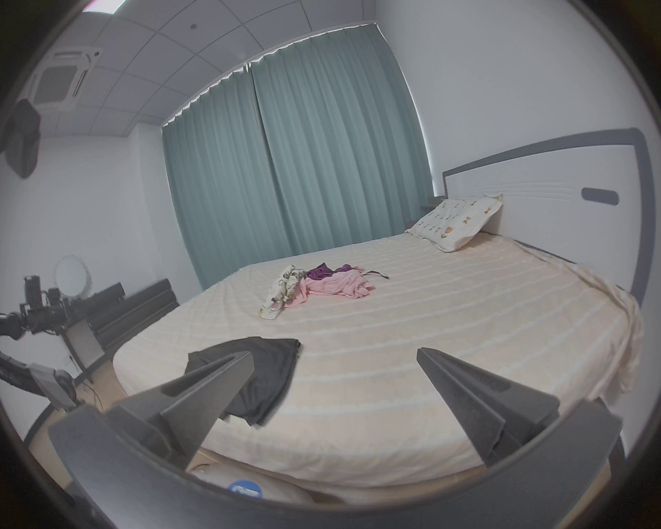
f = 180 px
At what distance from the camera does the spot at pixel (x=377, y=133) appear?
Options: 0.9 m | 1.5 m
1.5 m
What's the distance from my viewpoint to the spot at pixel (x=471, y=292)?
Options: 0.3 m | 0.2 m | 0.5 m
0.5 m
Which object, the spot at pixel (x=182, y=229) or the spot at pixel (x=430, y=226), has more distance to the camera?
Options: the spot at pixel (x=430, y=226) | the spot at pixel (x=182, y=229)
the spot at pixel (x=182, y=229)
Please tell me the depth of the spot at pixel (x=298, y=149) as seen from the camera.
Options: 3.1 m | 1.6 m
1.6 m
